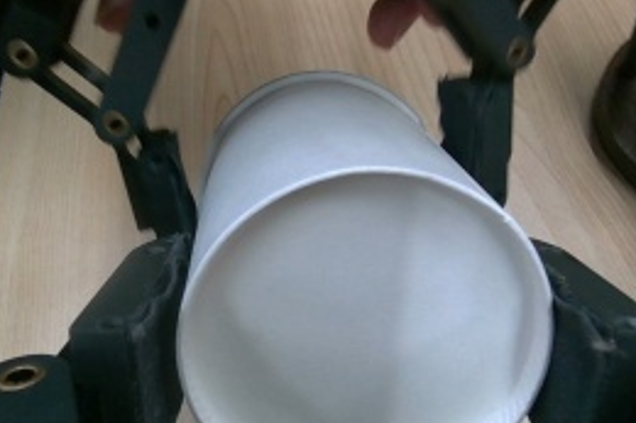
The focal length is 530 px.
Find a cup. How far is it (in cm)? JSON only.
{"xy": [370, 355], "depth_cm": 7.8}
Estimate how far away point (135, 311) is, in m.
0.071
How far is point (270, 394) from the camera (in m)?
0.079
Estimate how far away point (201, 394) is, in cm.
7.6
